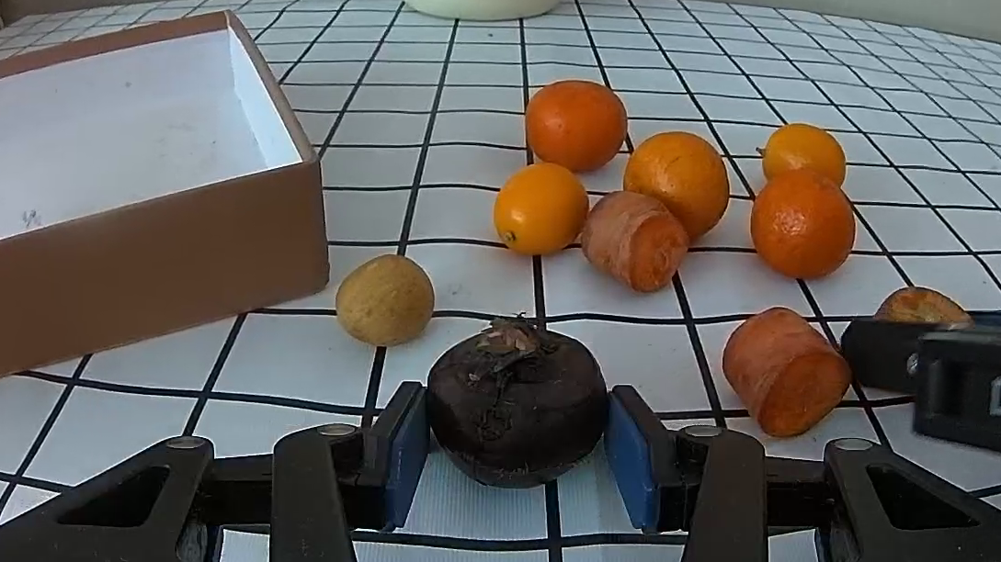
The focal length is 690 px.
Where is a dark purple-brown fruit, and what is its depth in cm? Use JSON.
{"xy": [517, 399], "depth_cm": 13.6}
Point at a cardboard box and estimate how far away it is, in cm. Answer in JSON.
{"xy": [72, 200], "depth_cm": 25.0}
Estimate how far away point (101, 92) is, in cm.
31.8
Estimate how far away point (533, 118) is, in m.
0.278
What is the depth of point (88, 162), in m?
0.278
